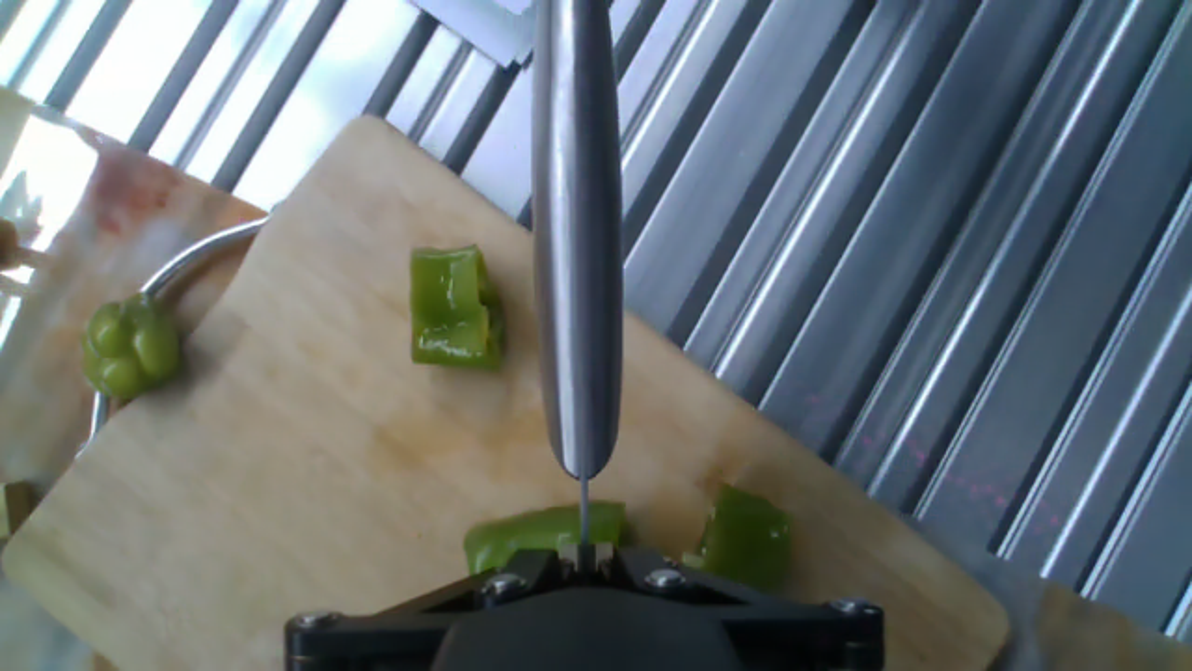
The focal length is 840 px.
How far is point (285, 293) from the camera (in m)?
0.337
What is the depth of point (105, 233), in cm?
35.4
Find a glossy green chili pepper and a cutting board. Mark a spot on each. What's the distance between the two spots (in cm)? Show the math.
Glossy green chili pepper: at (131, 334), depth ≈ 31.7 cm
Cutting board: at (280, 491), depth ≈ 33.4 cm
Gap across the image ≈ 7.9 cm
Depth gap = 33.4 − 31.7 = 1.7 cm
Straight-line distance = √(gap across the image² + depth gap²) = √(7.9² + 1.7²) = 8.1 cm
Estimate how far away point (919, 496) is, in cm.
35.1
